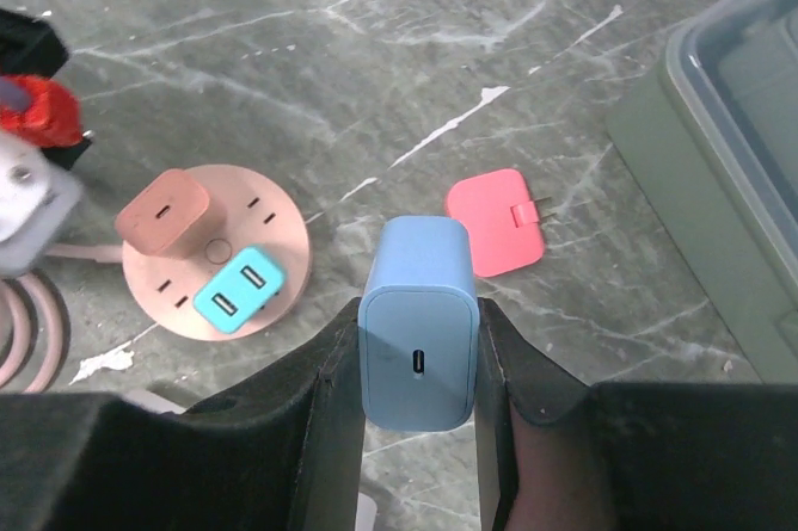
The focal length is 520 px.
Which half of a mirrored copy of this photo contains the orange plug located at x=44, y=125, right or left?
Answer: right
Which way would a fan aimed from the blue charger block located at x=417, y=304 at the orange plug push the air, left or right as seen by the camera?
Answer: left
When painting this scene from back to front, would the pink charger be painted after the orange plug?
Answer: no
